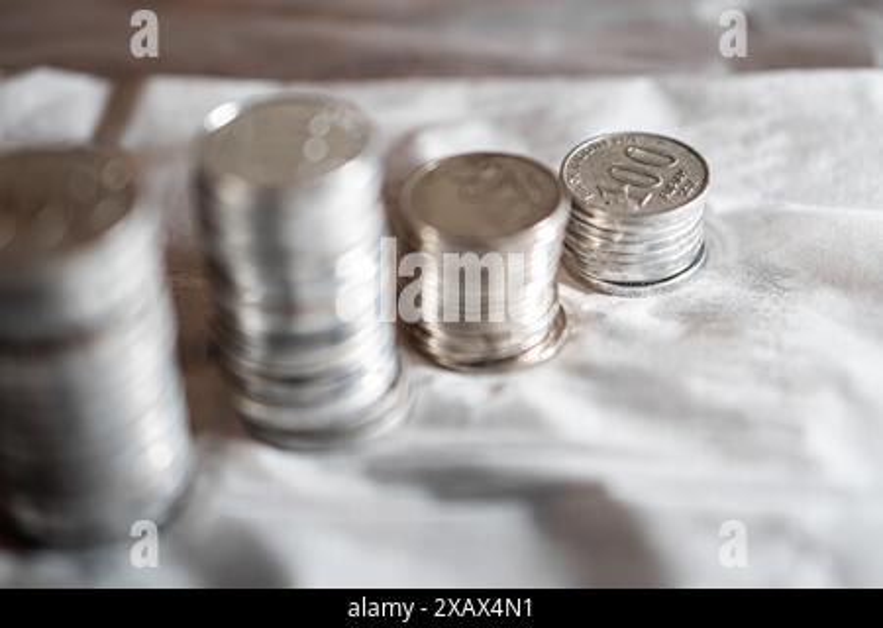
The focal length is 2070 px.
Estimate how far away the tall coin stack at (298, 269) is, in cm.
27.5
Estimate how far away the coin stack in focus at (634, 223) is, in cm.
31.2
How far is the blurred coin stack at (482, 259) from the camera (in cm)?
29.7
